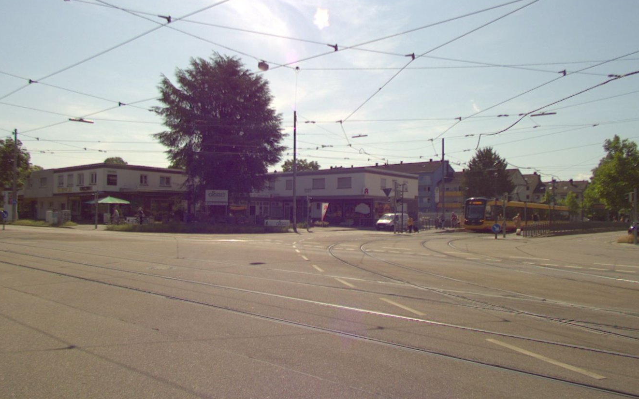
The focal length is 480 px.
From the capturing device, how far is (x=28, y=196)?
68317mm

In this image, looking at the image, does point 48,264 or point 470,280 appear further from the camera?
point 48,264

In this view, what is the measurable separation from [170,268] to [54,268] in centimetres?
301

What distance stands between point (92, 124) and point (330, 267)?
25.5 meters

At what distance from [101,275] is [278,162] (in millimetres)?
44375

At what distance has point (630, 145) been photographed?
3569 centimetres

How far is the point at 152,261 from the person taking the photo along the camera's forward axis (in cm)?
1515

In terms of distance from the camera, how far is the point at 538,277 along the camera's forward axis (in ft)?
43.0

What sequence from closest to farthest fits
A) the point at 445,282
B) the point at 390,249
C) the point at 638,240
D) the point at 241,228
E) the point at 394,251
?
the point at 445,282 < the point at 394,251 < the point at 390,249 < the point at 638,240 < the point at 241,228

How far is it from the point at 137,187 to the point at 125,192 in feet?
6.54

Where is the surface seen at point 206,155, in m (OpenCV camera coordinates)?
(-11.41, -4.34, 48.03)

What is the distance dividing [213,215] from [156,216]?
29.1 ft

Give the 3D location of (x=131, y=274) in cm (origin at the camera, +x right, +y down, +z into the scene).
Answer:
(-463, 180, 1162)

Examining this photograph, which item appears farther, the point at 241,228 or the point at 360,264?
the point at 241,228

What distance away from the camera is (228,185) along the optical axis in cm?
5287

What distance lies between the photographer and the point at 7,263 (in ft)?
45.3

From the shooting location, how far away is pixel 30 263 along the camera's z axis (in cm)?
1368

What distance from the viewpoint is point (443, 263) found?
1657 cm

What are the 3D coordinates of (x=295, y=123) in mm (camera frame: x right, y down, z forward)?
(-2519, -7474, 48447)

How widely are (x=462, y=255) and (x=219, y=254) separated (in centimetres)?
1031

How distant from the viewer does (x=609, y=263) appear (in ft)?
62.5

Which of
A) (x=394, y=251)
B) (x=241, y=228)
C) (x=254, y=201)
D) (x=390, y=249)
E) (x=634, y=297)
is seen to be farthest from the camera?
(x=254, y=201)

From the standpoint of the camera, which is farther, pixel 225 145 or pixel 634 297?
pixel 225 145
